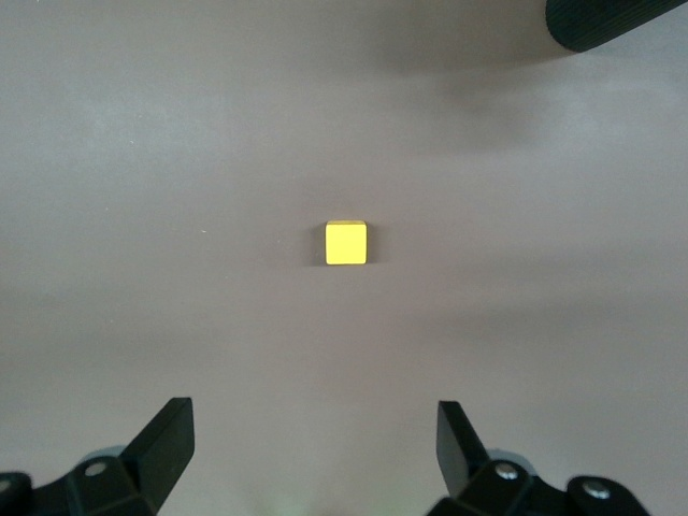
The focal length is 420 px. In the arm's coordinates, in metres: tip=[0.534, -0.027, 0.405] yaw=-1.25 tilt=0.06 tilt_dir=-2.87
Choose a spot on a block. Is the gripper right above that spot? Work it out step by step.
Block: at (346, 242)
Where the gripper would land: (335, 257)
Offset right in the picture ≈ 0.014 m
Offset up in the picture ≈ 0.019 m
Picture right, in the arm's axes = (cos(yaw), sin(yaw)) = (cos(-1.25), sin(-1.25)) = (0.315, -0.949)
Picture up, in the arm's axes = (-sin(yaw), cos(yaw)) = (0.949, 0.315)
Move = offset right × picture right + offset up × picture up = 0.014 × (0.315, -0.949) + 0.019 × (0.949, 0.315) = (0.022, -0.007) m
New position = tip + move = (0.534, -0.027) + (0.022, -0.007) = (0.556, -0.034) m
Distance to move = √(0.022² + (-0.007)²) = 0.023 m
Lined up (within 0.02 m)? 0.023 ≥ 0.02, so no
